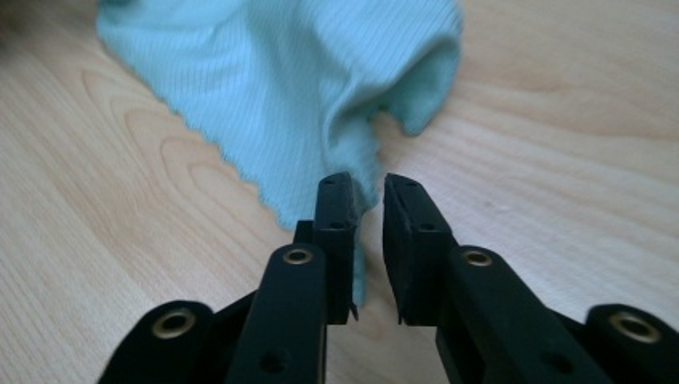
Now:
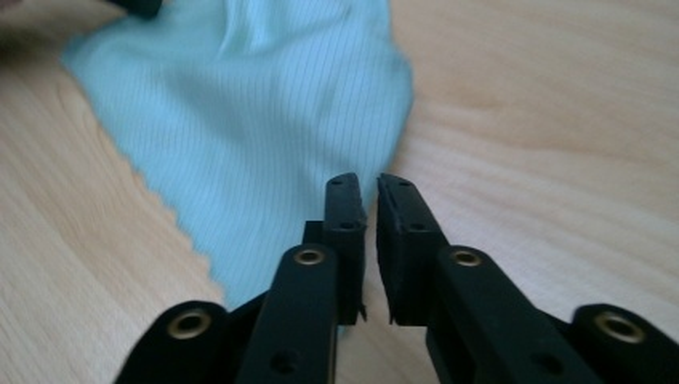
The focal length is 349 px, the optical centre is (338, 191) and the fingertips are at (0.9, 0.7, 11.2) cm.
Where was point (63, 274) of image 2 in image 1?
[97, 272]
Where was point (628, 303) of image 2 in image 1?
out of view
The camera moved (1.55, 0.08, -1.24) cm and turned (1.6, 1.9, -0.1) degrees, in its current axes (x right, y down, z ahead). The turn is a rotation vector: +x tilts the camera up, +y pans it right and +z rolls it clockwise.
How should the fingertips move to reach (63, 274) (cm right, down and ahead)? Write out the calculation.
Match in image 1: (97, 272)
Lens distortion: small
Corrected for the turn = (97, 272) rotated by (-1.6, -1.9, 0.1) degrees = (78, 284)
Shift in x = 78 - 63 = 15 px
Pixels from centre = 78 - 338 = -260 px
Depth = (focal length * move right - pixels from centre * move ahead) / shift = (349 * 1.55 - (-260) * (-1.24)) / 15 = (540.95 - 322.4) / 15 = 218.55 / 15 = 14.6 cm
Right of the camera ~ -11.7 cm
Down from the camera ~ 3.5 cm
From the fingertips = (right, down, depth) - fingertips = (-11.7, 3.5, 14.6) - (0.9, 0.7, 11.2) = (-12.6, 2.8, 3.4) cm
Would closing now pinch that exact spot? no
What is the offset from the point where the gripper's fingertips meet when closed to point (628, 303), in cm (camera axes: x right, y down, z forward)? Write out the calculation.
Match in image 1: out of view, so can't triangulate
Estimated depth ~ 12.0 cm
Right of the camera = (x - centre x) * depth / focal length = (628 - 338) * 12.0 / 349 = 10.0 cm
Down from the camera = (y - centre y) * depth / focal length = (303 - 191) * 12.0 / 349 = 3.9 cm
From the fingertips = (right, down, depth) - fingertips = (10.0, 3.9, 12.0) - (0.9, 0.7, 11.2) = (9.1, 3.2, 0.8) cm
Would closing now pinch that exact spot? no
